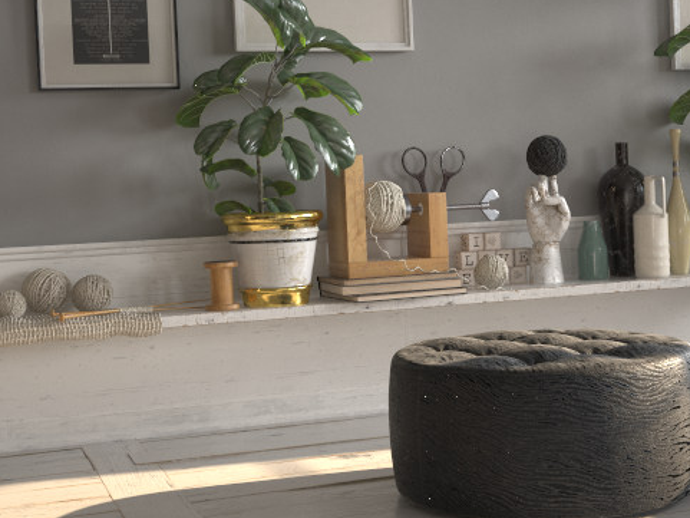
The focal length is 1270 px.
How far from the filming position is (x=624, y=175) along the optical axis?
165 inches

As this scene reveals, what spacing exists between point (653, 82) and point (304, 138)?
129cm

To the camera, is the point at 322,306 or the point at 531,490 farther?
the point at 322,306

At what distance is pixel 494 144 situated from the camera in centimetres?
422

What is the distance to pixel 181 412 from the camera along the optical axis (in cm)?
392

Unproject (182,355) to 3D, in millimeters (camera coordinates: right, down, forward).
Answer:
(-495, 293, 3925)

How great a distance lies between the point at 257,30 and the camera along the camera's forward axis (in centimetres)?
393

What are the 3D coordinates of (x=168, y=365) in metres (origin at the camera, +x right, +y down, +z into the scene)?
(-0.54, 0.32, 3.91)

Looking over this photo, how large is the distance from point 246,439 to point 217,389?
250 mm

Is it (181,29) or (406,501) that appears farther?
(181,29)

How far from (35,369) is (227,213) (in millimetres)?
736

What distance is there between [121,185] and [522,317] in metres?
1.40

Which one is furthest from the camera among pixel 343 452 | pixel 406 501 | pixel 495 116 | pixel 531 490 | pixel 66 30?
pixel 495 116

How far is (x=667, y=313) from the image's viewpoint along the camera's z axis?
4442mm

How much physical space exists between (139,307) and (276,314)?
39 cm

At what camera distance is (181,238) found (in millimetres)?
3882

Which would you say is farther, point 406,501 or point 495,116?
point 495,116

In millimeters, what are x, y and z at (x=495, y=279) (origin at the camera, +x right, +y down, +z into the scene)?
(471, 62, 3951)

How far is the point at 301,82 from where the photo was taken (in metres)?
3.63

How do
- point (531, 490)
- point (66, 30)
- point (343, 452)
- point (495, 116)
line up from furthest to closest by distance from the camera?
point (495, 116) > point (66, 30) > point (343, 452) > point (531, 490)

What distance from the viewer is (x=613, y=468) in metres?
2.65

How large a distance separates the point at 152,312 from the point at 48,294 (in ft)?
0.98

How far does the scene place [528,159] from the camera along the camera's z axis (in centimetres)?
410
